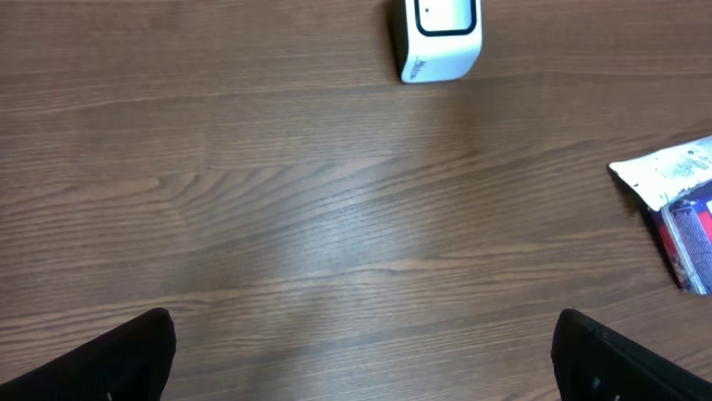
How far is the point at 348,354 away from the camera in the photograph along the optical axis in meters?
0.38

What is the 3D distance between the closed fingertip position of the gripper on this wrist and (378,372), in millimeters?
320

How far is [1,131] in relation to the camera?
0.36 metres

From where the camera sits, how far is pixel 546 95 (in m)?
0.48

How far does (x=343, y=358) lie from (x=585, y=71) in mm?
497

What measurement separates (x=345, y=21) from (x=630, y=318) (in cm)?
51.0

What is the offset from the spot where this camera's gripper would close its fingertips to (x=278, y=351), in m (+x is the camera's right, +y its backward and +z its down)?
(-0.080, -0.271, 0.118)

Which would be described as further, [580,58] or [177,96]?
[580,58]

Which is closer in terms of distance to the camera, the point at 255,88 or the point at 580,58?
the point at 255,88

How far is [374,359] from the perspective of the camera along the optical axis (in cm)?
38.1

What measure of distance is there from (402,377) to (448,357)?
57 millimetres

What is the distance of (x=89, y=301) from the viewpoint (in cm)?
34.5

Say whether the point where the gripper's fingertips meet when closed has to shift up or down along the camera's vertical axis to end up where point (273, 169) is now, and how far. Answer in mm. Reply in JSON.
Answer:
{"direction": "up", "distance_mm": 69}

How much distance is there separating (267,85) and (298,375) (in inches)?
12.53

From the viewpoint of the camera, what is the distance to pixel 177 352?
0.35m

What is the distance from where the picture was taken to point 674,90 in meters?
0.52

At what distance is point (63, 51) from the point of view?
1.257 ft

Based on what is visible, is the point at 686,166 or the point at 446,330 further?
the point at 686,166

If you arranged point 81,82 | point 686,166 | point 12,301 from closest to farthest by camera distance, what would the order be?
1. point 12,301
2. point 81,82
3. point 686,166

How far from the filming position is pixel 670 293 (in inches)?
18.10

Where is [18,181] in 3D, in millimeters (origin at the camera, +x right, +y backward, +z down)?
(-336, -353, -20)

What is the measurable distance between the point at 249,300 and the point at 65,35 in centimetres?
34.9

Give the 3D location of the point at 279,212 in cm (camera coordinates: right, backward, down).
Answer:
(-8.5, -39.2, 1.1)

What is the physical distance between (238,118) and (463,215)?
0.28 meters

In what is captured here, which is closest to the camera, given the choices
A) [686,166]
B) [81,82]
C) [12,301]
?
[12,301]

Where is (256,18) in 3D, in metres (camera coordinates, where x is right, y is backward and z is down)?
(-0.122, -0.429, -0.219)

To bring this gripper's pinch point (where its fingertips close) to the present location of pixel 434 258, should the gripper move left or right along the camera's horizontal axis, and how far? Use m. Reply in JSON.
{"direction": "right", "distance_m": 0.088}
